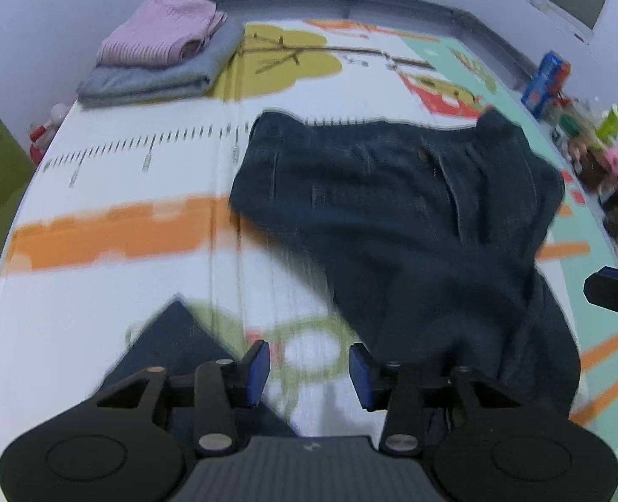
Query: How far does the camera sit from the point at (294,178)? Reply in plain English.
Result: I'd estimate 296 mm.
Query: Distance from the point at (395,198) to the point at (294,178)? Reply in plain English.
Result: 99 mm or so.
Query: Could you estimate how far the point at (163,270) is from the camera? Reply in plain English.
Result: It's 266 mm away.
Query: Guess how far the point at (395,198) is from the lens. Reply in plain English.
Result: The point at (395,198) sits about 305 mm away.
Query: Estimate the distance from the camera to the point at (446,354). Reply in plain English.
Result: Close to 190 mm.
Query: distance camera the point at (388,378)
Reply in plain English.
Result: Roughly 94 mm.
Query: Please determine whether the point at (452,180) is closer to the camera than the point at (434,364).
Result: No.
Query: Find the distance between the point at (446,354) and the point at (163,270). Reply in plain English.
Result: Roughly 240 mm.
